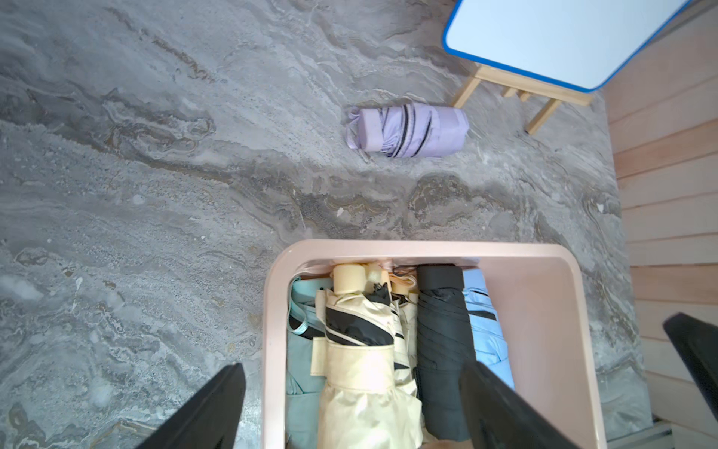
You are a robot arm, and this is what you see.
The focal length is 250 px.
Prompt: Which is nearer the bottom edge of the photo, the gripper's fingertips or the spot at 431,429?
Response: the spot at 431,429

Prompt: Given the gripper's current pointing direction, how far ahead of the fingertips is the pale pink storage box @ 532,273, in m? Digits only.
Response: 0.153

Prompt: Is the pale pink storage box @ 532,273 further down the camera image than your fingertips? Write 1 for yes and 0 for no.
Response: 0

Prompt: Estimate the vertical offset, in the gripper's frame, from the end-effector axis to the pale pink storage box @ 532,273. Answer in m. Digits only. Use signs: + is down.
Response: 0.069

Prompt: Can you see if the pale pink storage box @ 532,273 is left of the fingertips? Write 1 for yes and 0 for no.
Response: 0

